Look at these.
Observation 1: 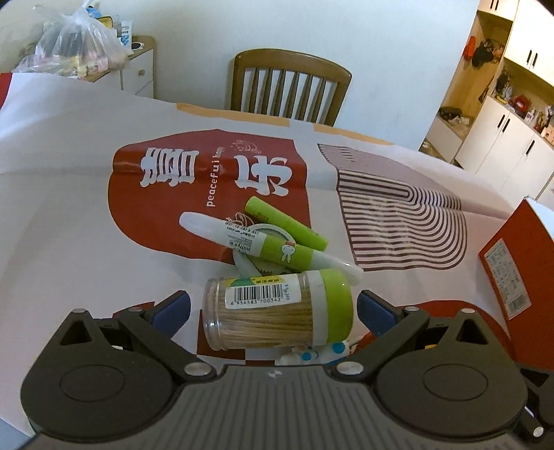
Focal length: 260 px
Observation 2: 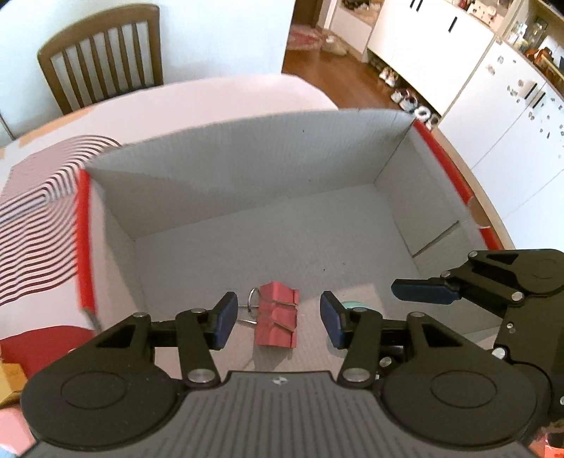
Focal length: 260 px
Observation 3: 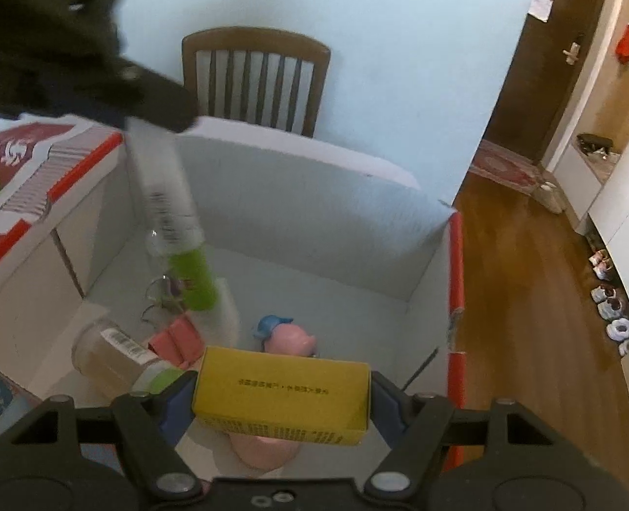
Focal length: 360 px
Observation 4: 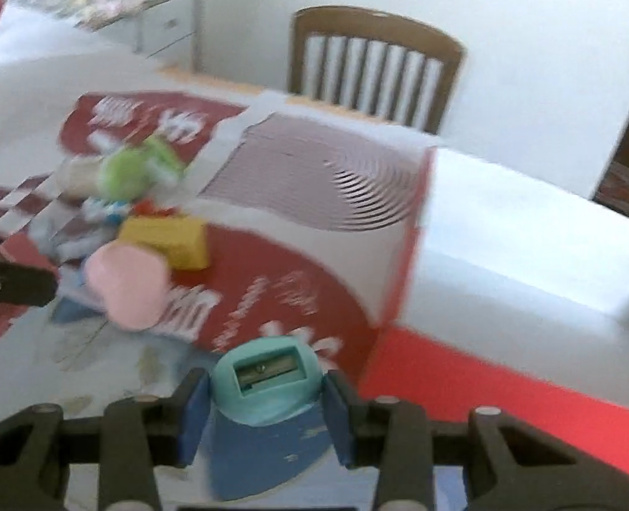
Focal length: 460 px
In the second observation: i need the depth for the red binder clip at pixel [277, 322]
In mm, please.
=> 193mm.
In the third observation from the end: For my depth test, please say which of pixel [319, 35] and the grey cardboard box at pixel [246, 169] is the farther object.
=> Pixel [319, 35].
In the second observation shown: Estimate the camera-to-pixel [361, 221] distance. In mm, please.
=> It's roughly 275mm from the lens.
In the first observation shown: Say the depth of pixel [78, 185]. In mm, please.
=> Approximately 224mm.
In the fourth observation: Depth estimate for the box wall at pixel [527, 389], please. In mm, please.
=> The camera is 227mm from the box wall at pixel [527, 389].
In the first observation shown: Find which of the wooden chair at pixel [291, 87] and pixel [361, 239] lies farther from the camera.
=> I think the wooden chair at pixel [291, 87].
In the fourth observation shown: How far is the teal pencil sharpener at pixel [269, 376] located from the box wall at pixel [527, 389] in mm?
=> About 166mm apart.
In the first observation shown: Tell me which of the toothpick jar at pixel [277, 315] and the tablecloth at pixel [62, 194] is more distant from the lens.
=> The tablecloth is further.
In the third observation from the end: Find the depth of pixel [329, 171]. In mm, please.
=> Looks like 251mm.
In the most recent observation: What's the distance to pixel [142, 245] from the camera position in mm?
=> 360mm from the camera.
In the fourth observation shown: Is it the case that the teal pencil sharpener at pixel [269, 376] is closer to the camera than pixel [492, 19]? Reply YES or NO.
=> YES
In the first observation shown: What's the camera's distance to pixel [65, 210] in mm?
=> I'd estimate 200mm.
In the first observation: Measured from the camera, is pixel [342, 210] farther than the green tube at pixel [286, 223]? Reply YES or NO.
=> YES
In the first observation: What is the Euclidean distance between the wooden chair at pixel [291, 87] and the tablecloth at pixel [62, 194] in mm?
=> Close to 944mm.
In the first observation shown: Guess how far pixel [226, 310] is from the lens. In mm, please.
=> It's 132mm away.
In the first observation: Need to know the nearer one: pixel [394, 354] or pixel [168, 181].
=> Going with pixel [394, 354].
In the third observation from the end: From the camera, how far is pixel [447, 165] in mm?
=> Roughly 191mm.
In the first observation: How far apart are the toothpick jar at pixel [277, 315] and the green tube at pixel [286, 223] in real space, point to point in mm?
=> About 108mm, straight-line.
